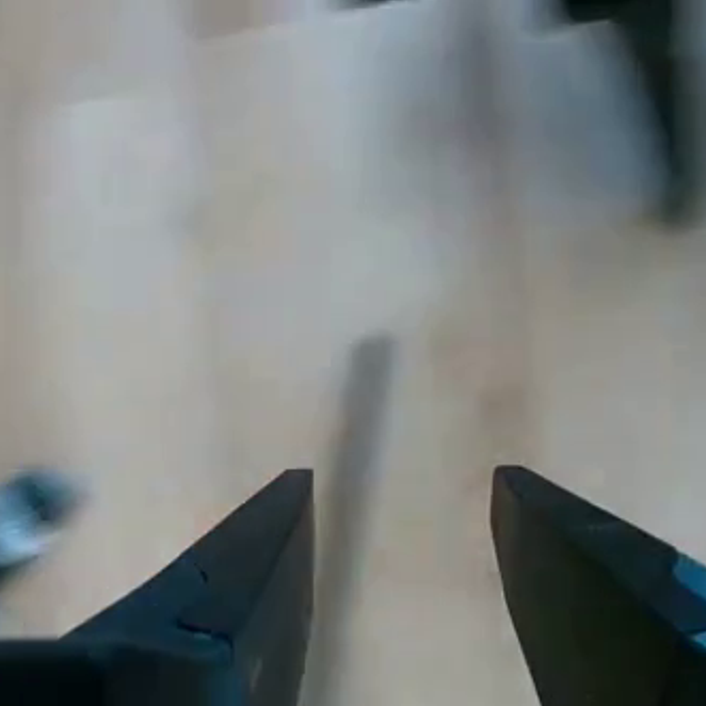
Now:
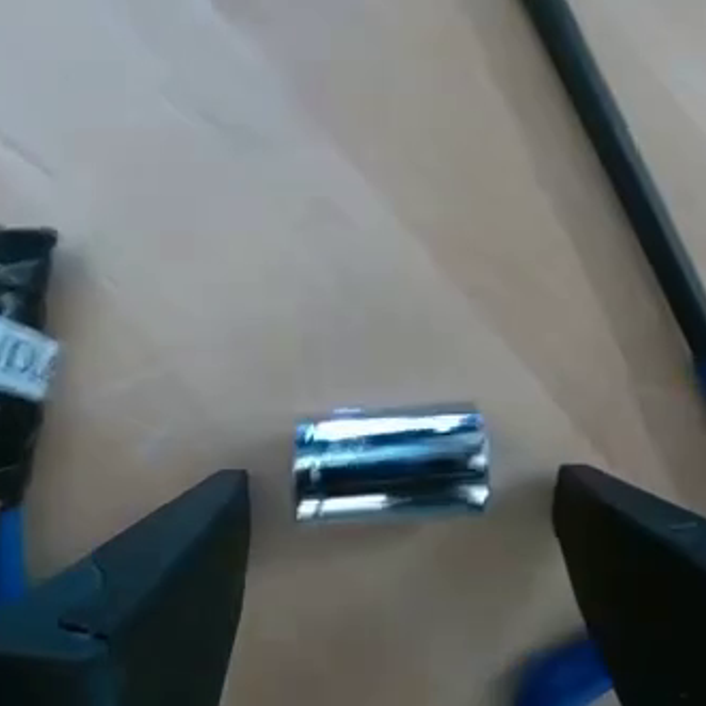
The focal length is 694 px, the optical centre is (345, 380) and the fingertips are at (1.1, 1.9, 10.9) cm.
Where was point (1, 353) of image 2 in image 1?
[30, 532]
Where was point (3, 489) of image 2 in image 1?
out of view
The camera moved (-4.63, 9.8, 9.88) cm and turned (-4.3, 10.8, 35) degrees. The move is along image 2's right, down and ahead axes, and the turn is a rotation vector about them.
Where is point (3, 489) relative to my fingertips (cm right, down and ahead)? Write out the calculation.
In image 1: out of view, so can't triangulate
Estimated depth ~ 10.2 cm
Right of the camera = (x - centre x) * depth / focal length = (3 - 345) * 10.2 / 694 = -5.0 cm
Down from the camera = (y - centre y) * depth / focal length = (489 - 380) * 10.2 / 694 = 1.6 cm
From the fingertips = (right, down, depth) - fingertips = (-5.0, 1.6, 10.2) - (1.1, 1.9, 10.9) = (-6.1, -0.3, -0.7) cm
Between the fingers? no
